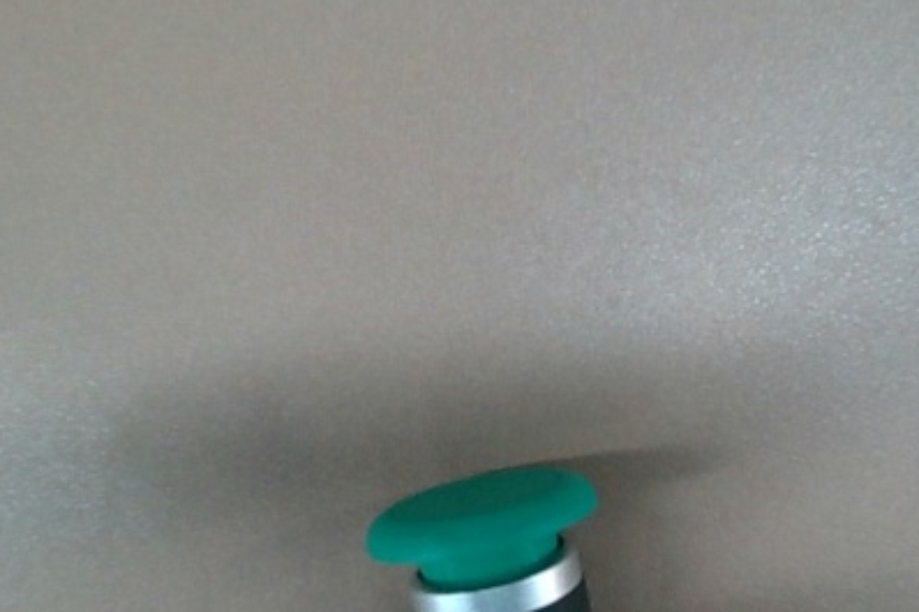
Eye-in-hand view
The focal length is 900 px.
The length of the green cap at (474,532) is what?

37 mm.

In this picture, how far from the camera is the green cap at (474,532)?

141 mm.

